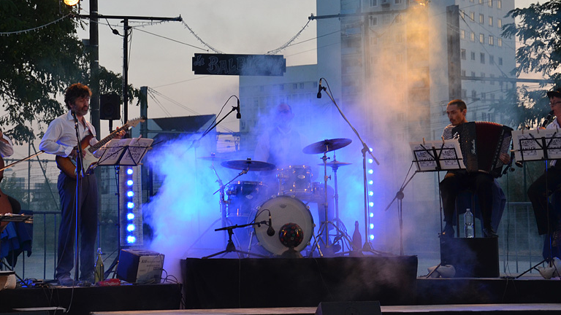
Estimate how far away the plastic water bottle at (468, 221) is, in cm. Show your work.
Edges: (467, 208), (469, 238)
True span ≈ 30.6 cm
Span in pixels = √((469 - 467)² + (238 - 208)²) = 30 px
Focal length ≈ 910 px
Depth = focal length × true span / span in pixels = 910 × 30.6 / 30 = 928.2 cm
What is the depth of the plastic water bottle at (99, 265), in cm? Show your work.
Edges: (99, 247), (99, 282)
True span ≈ 29.8 cm
Span in pixels = 282 - 247 = 35 px
Depth = focal length × true span / span in pixels = 910 × 29.8 / 35 = 774.8 cm
